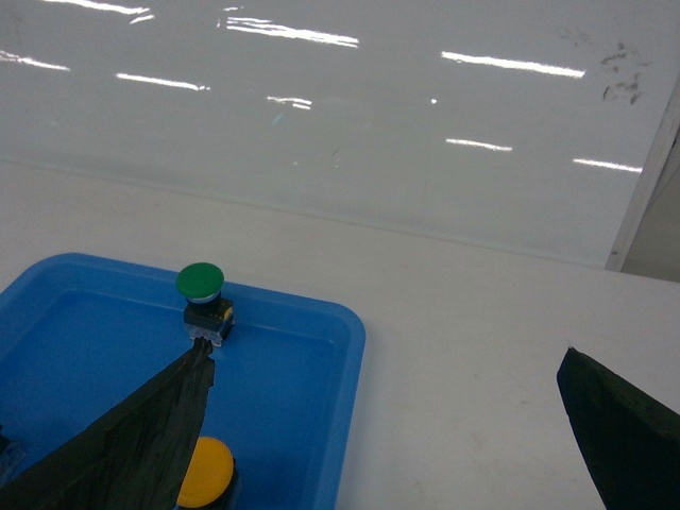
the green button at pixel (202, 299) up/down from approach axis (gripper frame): down 120 mm
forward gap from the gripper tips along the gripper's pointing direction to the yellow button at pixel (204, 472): 71 mm
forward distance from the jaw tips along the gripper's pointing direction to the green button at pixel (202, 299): 197 mm
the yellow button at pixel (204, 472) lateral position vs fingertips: left 91 mm
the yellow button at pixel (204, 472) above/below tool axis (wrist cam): down 151 mm
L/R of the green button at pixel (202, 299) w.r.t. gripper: left
